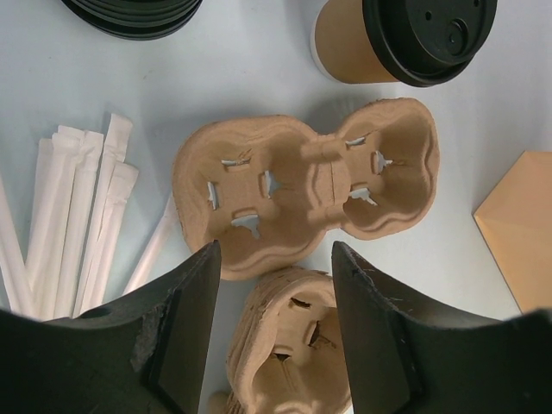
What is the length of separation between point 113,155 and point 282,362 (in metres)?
0.195

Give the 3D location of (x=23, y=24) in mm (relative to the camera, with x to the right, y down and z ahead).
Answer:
(-143, -104, 188)

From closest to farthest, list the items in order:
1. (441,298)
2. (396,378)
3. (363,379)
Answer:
1. (396,378)
2. (363,379)
3. (441,298)

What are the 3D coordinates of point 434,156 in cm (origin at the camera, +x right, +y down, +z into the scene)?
(12.7, -4.3, 27.4)

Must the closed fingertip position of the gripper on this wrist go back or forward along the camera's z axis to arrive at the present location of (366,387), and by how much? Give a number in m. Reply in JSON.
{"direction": "back", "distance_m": 0.055}

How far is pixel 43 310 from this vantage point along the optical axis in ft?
0.691

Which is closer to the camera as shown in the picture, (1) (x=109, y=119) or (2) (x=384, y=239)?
(1) (x=109, y=119)

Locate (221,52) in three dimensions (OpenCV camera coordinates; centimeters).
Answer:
(-4.0, -11.0, 23.4)

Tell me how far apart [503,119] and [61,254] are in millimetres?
434

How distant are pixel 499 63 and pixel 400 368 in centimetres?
39.5

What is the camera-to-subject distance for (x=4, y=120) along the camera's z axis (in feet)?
0.628

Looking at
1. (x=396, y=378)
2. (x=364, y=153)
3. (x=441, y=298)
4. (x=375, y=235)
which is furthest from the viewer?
(x=441, y=298)

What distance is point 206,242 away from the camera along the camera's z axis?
222mm

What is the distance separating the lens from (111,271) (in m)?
0.229

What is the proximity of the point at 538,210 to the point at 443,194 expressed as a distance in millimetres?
90

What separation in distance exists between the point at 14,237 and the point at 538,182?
0.446 metres

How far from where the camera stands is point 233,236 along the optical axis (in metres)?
0.246

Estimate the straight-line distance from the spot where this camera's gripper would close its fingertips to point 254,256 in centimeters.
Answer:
8.2

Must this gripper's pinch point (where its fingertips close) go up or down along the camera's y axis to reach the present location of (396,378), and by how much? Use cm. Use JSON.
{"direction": "down", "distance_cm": 1.8}

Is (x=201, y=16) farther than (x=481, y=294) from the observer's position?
No

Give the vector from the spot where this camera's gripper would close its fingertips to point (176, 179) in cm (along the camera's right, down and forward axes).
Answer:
(-5.7, -3.5, 4.5)

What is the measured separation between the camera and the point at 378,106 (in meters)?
0.242

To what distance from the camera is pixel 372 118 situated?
0.809 feet

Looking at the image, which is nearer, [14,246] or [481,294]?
[14,246]

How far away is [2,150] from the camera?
0.193 meters

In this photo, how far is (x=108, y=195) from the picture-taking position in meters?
0.217

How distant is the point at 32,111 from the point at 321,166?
18.0 cm
